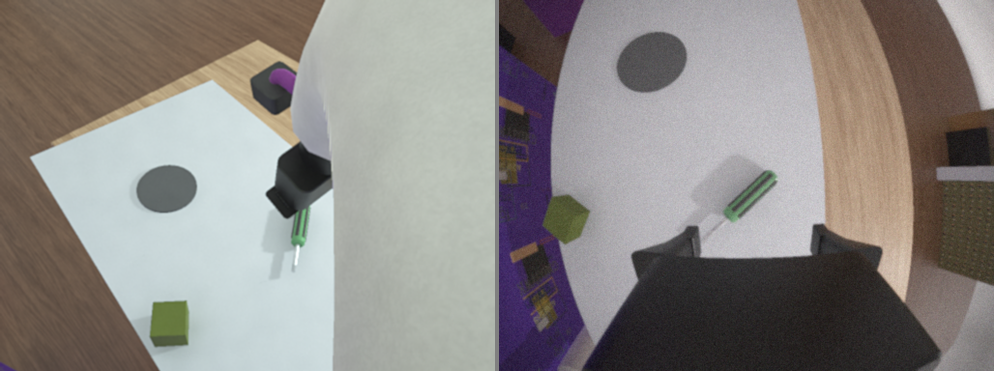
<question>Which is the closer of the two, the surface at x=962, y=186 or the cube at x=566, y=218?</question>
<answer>cube at x=566, y=218</answer>
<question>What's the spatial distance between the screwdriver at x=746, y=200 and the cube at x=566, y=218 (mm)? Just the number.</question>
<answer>213</answer>
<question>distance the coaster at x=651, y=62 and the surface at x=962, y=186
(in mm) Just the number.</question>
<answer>2205</answer>
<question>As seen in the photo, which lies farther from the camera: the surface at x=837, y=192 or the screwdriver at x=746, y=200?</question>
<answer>surface at x=837, y=192</answer>
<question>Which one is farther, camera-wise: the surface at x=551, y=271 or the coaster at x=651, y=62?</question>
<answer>surface at x=551, y=271</answer>
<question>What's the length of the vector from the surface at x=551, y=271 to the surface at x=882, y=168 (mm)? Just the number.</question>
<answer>817</answer>
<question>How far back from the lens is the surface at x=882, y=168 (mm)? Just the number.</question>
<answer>322</answer>
